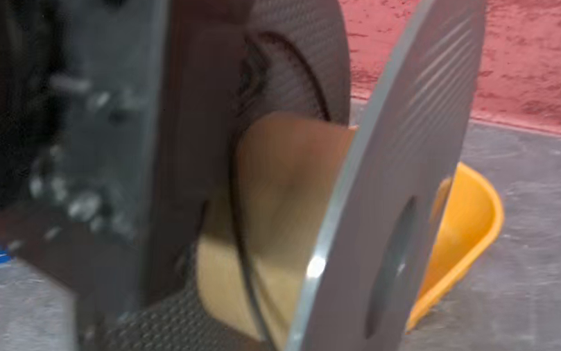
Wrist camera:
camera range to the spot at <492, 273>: 410mm
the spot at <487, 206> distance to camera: 386mm
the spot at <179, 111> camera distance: 70mm
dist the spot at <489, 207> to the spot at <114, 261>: 364mm
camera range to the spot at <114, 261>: 76mm
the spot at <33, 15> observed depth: 72mm
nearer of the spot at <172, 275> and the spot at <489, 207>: The spot at <172, 275>
